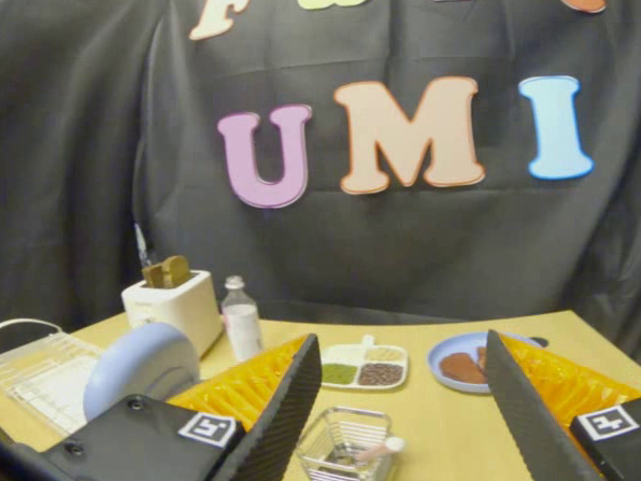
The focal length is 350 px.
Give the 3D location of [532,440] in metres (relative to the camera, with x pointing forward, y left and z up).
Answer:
(0.076, -0.057, -0.074)

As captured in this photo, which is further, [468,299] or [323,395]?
[468,299]

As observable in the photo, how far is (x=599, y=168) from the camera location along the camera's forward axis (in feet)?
2.065

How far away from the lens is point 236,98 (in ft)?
2.929

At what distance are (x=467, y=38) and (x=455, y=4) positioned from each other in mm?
130

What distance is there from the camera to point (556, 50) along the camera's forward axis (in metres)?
0.626

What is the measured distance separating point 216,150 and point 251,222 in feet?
0.821

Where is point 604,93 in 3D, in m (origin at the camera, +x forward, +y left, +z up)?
(0.594, -0.696, 0.420)

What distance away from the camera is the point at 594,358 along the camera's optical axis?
440mm

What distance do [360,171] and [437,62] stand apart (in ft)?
1.223

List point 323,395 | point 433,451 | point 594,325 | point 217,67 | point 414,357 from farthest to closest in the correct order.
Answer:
point 217,67 > point 594,325 > point 414,357 > point 323,395 > point 433,451

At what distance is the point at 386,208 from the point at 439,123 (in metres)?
0.271

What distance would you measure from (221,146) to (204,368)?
65.5 cm

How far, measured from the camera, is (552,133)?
67.1 centimetres

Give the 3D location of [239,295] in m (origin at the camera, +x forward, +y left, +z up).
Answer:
(0.599, 0.144, -0.110)

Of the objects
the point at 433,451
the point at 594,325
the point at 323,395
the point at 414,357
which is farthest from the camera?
the point at 594,325

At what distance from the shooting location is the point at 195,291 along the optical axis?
0.677 metres

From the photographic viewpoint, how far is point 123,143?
3.016ft

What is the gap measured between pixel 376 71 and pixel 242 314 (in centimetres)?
70.4

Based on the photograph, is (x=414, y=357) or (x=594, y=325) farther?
(x=594, y=325)

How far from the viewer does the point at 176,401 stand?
9.9cm

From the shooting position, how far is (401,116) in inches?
30.80

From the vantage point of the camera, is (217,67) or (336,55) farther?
(217,67)
